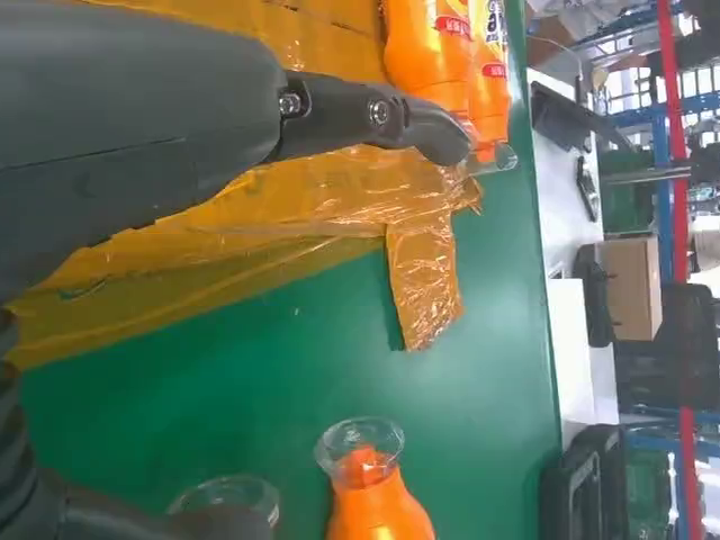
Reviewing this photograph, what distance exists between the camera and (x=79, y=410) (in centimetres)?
21.5

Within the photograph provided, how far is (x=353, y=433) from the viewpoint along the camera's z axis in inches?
12.86

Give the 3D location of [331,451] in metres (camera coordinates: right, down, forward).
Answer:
(-0.019, 0.120, 0.316)

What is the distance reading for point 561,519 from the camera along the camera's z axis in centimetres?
65.2

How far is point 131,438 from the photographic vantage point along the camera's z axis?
0.233 metres

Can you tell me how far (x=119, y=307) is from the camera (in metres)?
0.233

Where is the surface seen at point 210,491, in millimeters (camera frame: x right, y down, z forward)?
(-80, 119, 256)

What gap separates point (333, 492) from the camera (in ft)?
1.114

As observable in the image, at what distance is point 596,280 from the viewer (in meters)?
0.873

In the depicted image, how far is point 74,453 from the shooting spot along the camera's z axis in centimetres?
21.2

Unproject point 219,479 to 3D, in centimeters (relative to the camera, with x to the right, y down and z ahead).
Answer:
(-7.7, 11.5, 26.1)

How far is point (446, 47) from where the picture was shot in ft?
1.247
